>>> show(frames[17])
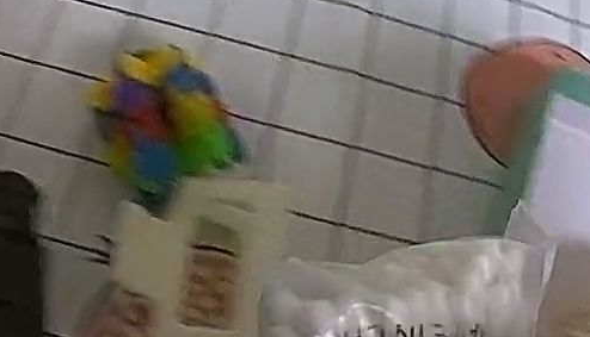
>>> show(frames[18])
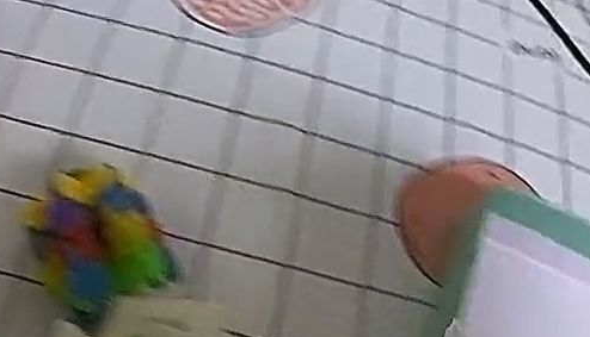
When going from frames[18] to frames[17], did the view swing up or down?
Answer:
down
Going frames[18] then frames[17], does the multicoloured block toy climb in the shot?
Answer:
yes
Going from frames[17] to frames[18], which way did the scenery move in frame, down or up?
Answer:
down
